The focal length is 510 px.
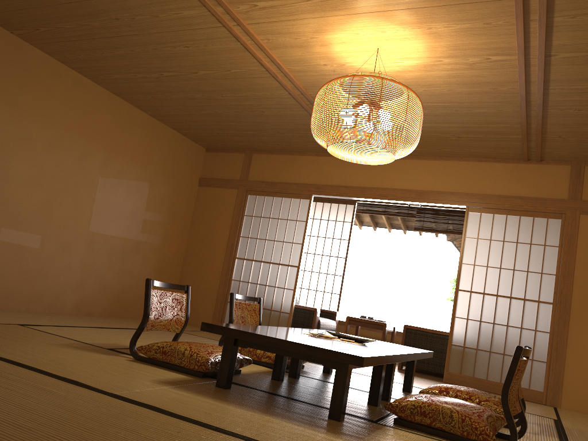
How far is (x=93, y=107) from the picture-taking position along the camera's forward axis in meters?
5.54

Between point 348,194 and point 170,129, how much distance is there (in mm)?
2479

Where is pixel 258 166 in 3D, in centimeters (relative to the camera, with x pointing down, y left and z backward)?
(-87, 48, -696)

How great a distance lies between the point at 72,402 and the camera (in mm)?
2096

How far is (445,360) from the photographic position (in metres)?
5.79

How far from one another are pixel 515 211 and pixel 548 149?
2.39ft

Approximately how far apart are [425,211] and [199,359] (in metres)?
5.27

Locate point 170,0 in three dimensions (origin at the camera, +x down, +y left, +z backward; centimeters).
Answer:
(-164, 88, -362)

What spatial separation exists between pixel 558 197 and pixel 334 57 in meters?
2.95

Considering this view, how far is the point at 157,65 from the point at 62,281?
2467 mm

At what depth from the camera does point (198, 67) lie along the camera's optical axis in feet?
15.3

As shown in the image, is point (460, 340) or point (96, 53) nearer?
point (96, 53)

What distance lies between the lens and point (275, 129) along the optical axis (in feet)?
19.7

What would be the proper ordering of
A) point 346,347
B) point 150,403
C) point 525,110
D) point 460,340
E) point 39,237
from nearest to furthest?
point 150,403
point 346,347
point 525,110
point 39,237
point 460,340

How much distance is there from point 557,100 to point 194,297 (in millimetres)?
4921

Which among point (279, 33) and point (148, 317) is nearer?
point (148, 317)

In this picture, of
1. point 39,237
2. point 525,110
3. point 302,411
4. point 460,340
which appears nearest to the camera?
point 302,411

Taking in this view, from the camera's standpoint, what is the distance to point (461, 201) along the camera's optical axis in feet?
18.7

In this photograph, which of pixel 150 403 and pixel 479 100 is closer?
pixel 150 403

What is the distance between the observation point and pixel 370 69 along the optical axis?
4110mm

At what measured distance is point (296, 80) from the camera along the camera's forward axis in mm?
4537

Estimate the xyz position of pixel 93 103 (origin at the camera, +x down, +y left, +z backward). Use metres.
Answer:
(-1.39, 2.17, -5.53)

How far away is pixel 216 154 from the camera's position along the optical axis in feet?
24.0
